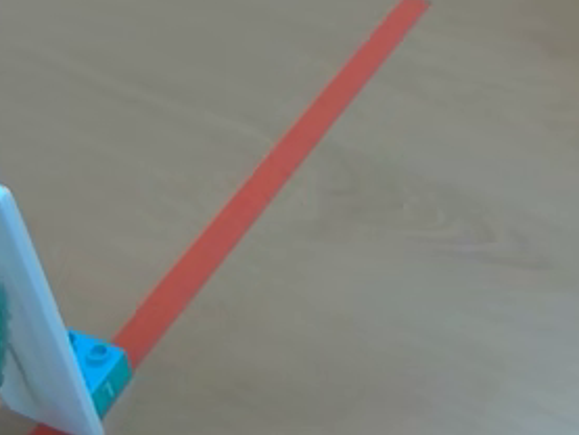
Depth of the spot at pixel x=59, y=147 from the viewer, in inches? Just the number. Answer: 19.4
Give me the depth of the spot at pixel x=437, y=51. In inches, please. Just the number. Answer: 21.4
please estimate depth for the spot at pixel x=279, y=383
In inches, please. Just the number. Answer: 14.9
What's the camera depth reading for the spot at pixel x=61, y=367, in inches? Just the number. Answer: 13.0
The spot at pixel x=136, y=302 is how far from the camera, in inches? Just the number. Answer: 16.3
